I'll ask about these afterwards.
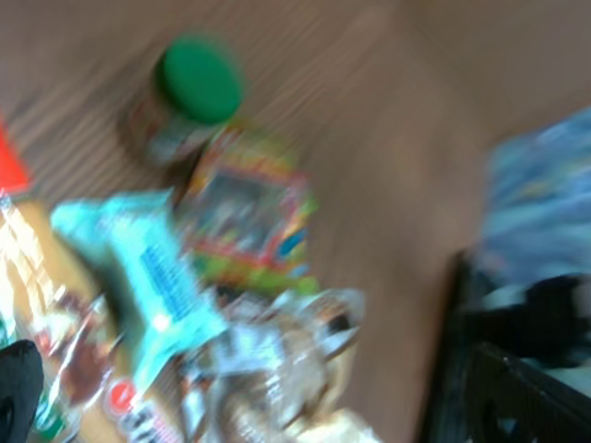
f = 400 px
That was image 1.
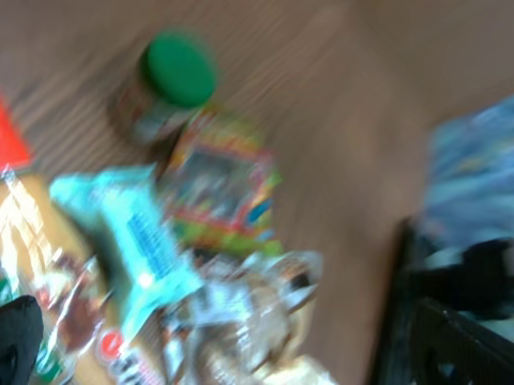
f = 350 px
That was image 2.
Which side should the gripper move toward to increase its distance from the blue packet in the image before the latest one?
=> Right
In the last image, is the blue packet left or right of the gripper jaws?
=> Left
